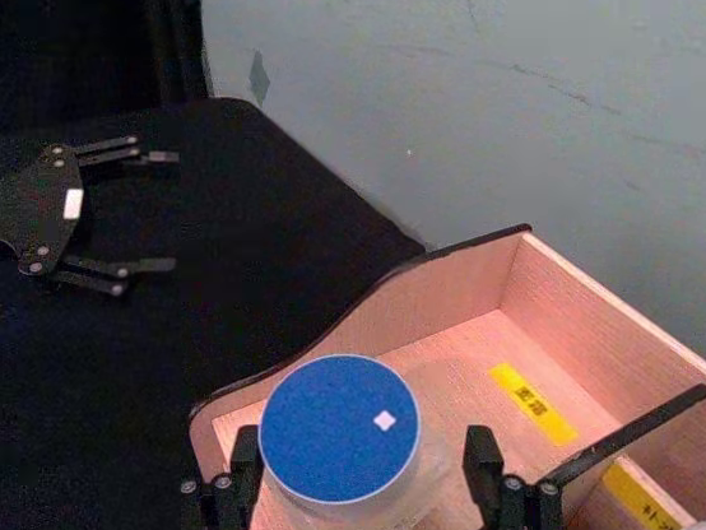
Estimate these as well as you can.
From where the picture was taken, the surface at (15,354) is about 359 mm away.
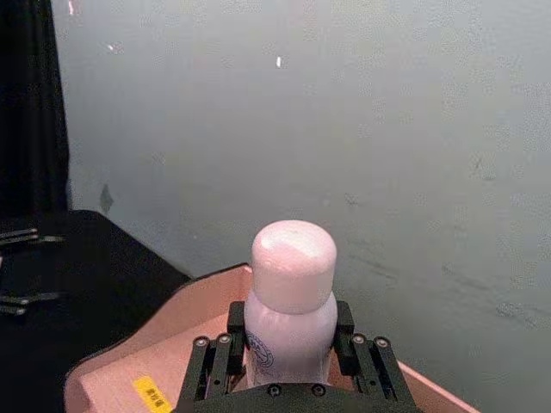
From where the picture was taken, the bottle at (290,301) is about 129 mm away.
